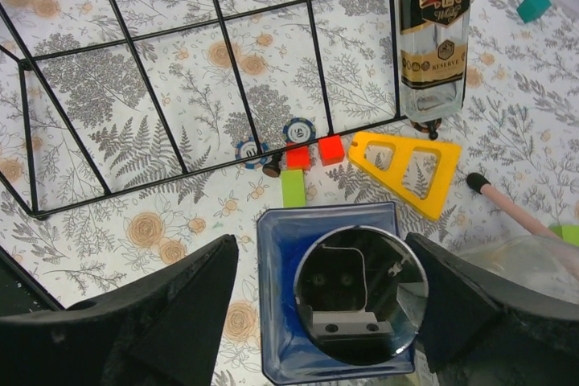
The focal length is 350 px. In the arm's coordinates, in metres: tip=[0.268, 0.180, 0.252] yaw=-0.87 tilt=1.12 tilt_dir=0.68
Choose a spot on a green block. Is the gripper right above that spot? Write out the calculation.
Green block: pixel (292, 176)
Where the gripper would land: (316, 266)
Offset right in the image ≈ -0.027 m
Offset up in the image ≈ 0.100 m
Image right, in the arm's axes = (cos(yaw), sin(yaw)) = (cos(-0.87), sin(-0.87)) = (0.645, -0.764)
Image up, in the arm's axes = (-sin(yaw), cos(yaw)) = (0.764, 0.645)
Move = offset right · image right + offset up · image up = -0.027 · (0.645, -0.764) + 0.100 · (0.764, 0.645) = (0.059, 0.085) m
Goal = tip + move = (0.268, 0.180) + (0.059, 0.085) = (0.327, 0.265) m
Distance to move = √(0.059² + 0.085²) = 0.103 m
Lined up (within 0.02 m)? 0.103 ≥ 0.02, so no
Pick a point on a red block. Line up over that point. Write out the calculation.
Red block: pixel (332, 153)
Where the gripper would land: (316, 266)
Offset right in the image ≈ 0.019 m
Offset up in the image ≈ 0.124 m
Image right, in the arm's axes = (cos(yaw), sin(yaw)) = (cos(-0.87), sin(-0.87)) = (0.645, -0.764)
Image up, in the arm's axes = (-sin(yaw), cos(yaw)) = (0.764, 0.645)
Move = offset right · image right + offset up · image up = 0.019 · (0.645, -0.764) + 0.124 · (0.764, 0.645) = (0.107, 0.065) m
Goal = tip + move = (0.268, 0.180) + (0.107, 0.065) = (0.375, 0.245) m
Distance to move = √(0.107² + 0.065²) = 0.125 m
Lined up already (within 0.02 m)? 0.125 ≥ 0.02, so no
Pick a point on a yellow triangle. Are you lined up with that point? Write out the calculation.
Yellow triangle: pixel (403, 145)
Where the gripper would land: (316, 266)
Offset right in the image ≈ 0.103 m
Offset up in the image ≈ 0.138 m
Image right, in the arm's axes = (cos(yaw), sin(yaw)) = (cos(-0.87), sin(-0.87)) = (0.645, -0.764)
Image up, in the arm's axes = (-sin(yaw), cos(yaw)) = (0.764, 0.645)
Move = offset right · image right + offset up · image up = 0.103 · (0.645, -0.764) + 0.138 · (0.764, 0.645) = (0.172, 0.010) m
Goal = tip + move = (0.268, 0.180) + (0.172, 0.010) = (0.440, 0.190) m
Distance to move = √(0.172² + 0.010²) = 0.172 m
Lined up (within 0.02 m)? 0.172 ≥ 0.02, so no
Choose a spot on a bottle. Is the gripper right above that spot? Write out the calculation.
Bottle: pixel (431, 22)
Where the gripper would land: (316, 266)
Offset right in the image ≈ 0.111 m
Offset up in the image ≈ 0.223 m
Image right, in the arm's axes = (cos(yaw), sin(yaw)) = (cos(-0.87), sin(-0.87)) = (0.645, -0.764)
Image up, in the arm's axes = (-sin(yaw), cos(yaw)) = (0.764, 0.645)
Move = offset right · image right + offset up · image up = 0.111 · (0.645, -0.764) + 0.223 · (0.764, 0.645) = (0.242, 0.059) m
Goal = tip + move = (0.268, 0.180) + (0.242, 0.059) = (0.510, 0.239) m
Distance to move = √(0.242² + 0.059²) = 0.249 m
Lined up (within 0.02 m)? 0.249 ≥ 0.02, so no
